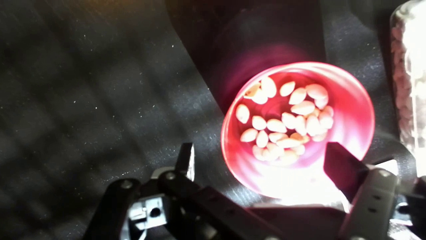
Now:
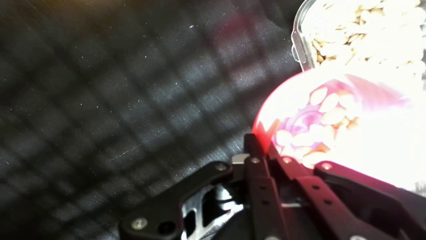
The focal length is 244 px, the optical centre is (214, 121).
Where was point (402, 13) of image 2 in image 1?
out of view
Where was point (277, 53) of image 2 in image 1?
[354, 62]
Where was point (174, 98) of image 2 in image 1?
[202, 108]
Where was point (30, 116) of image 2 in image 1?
[3, 110]
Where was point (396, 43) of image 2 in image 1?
out of view
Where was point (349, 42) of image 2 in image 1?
out of view
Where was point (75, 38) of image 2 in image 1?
[78, 7]
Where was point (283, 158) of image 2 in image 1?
moved
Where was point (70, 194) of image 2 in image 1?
[44, 219]
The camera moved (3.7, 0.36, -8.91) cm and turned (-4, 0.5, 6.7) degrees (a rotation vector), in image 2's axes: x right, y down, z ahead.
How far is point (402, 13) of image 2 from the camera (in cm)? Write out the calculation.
Same point in image 1: out of view, so can't triangulate
Depth by eye: about 25.2 cm
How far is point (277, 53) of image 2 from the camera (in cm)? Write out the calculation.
Same point in image 1: (354, 62)
Lens distortion: small
Without the rotation = (354, 62) rotated by (4, -0.5, -6.7) degrees = (345, 28)
Disparity in x = 345 - 277 = 68 px
Pixels from centre = 345 - 214 = 131 px
Depth = (focal length * move right - pixels from centre * move ahead) / disparity = (244 * 3.7 - 131 * (-8.91)) / 68 = (902.8 - (-1167.21)) / 68 = 2070.01 / 68 = 30.4 cm
